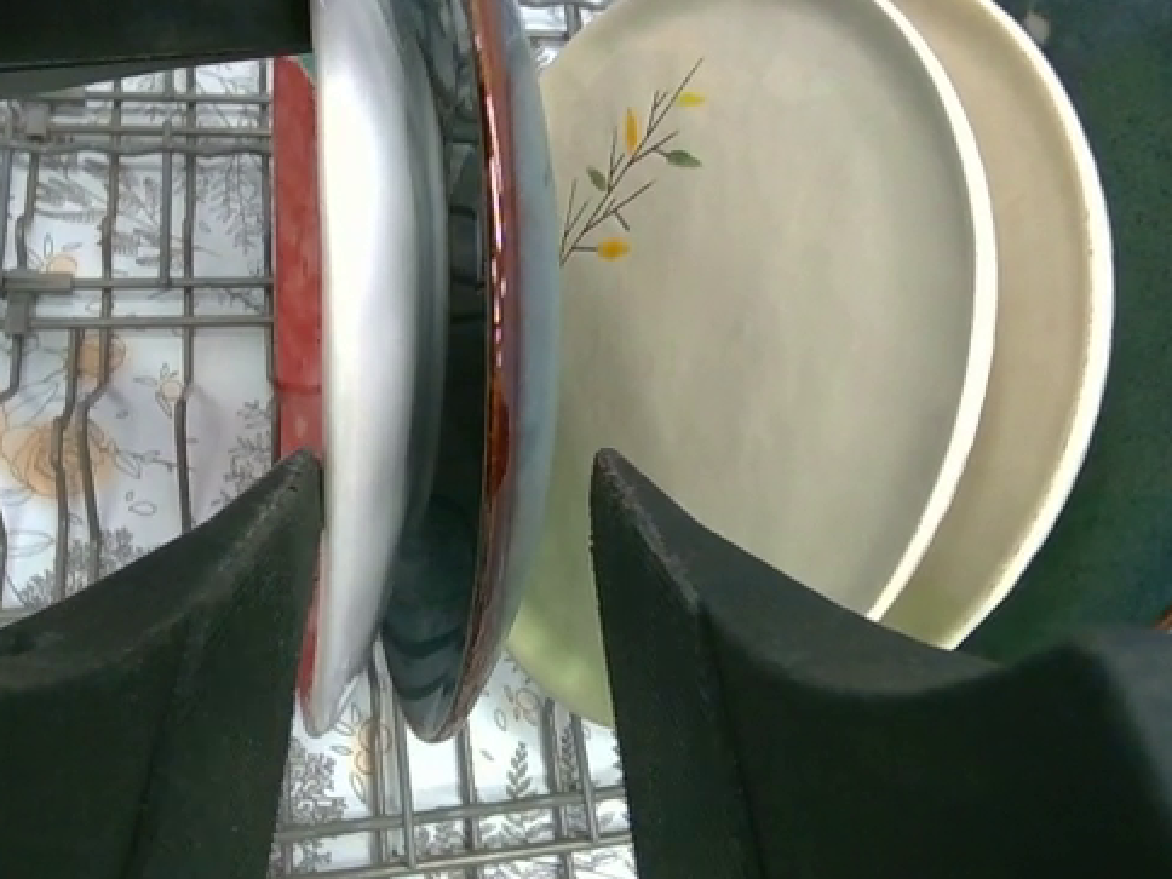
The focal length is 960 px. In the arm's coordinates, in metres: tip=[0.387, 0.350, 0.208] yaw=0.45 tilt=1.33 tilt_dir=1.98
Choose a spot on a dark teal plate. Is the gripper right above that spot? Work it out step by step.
Dark teal plate: pixel (1144, 49)
Where the gripper would land: (445, 491)
Error right in the image ≈ 0.155 m
Error up in the image ≈ 0.107 m
Image right, in the arm's axes = (cos(yaw), sin(yaw)) = (cos(0.45), sin(0.45)) = (0.900, 0.435)
Image up, in the arm's axes = (-sin(yaw), cos(yaw)) = (-0.435, 0.900)
Move = error right × image right + error up × image up = 0.155 × (0.900, 0.435) + 0.107 × (-0.435, 0.900) = (0.093, 0.164) m
Target = tip + move = (0.387, 0.350) + (0.093, 0.164) = (0.480, 0.514) m
Distance to move = √(0.093² + 0.164²) = 0.189 m
Lined up (within 0.02 m)? 0.189 ≥ 0.02, so no
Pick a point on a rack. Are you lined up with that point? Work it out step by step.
Rack: pixel (39, 272)
Where the gripper would land: (445, 491)
Error right in the image ≈ -0.126 m
Error up in the image ≈ 0.126 m
Image right, in the arm's axes = (cos(yaw), sin(yaw)) = (cos(0.45), sin(0.45)) = (0.900, 0.435)
Image up, in the arm's axes = (-sin(yaw), cos(yaw)) = (-0.435, 0.900)
Move = error right × image right + error up × image up = -0.126 × (0.900, 0.435) + 0.126 × (-0.435, 0.900) = (-0.168, 0.059) m
Target = tip + move = (0.387, 0.350) + (-0.168, 0.059) = (0.219, 0.409) m
Distance to move = √((-0.168)² + 0.059²) = 0.178 m
Lined up (within 0.02 m)? 0.178 ≥ 0.02, so no
